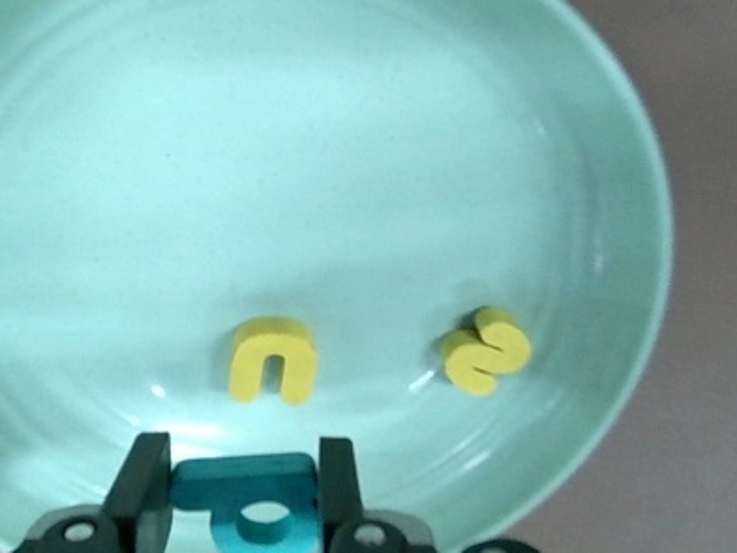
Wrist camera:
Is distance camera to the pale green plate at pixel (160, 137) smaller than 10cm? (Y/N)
N.
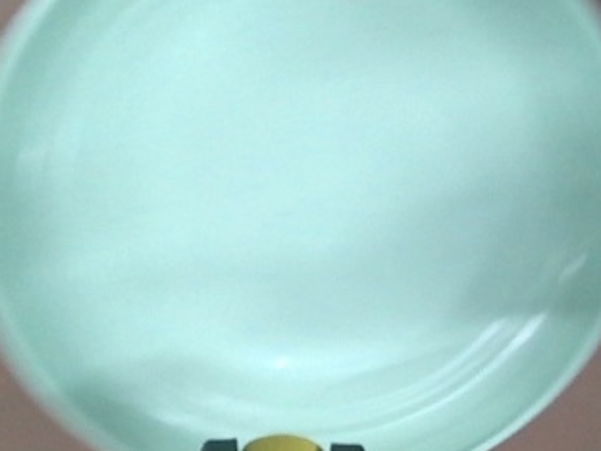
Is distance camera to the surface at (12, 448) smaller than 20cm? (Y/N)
N.
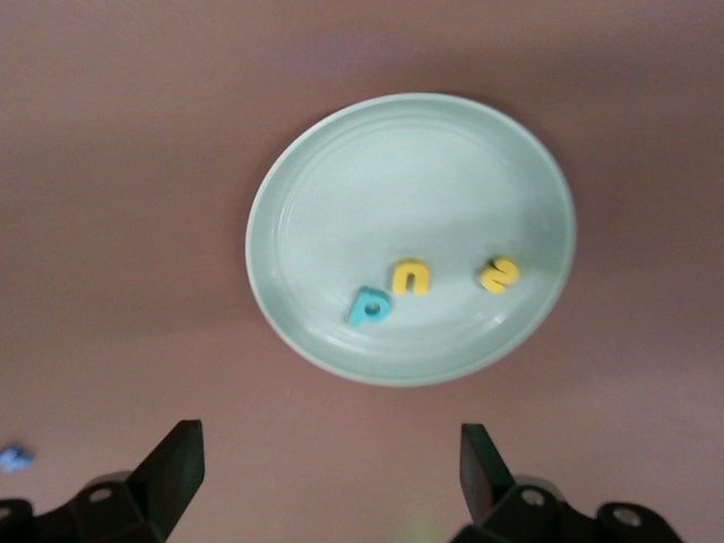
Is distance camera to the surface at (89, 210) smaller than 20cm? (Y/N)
N.
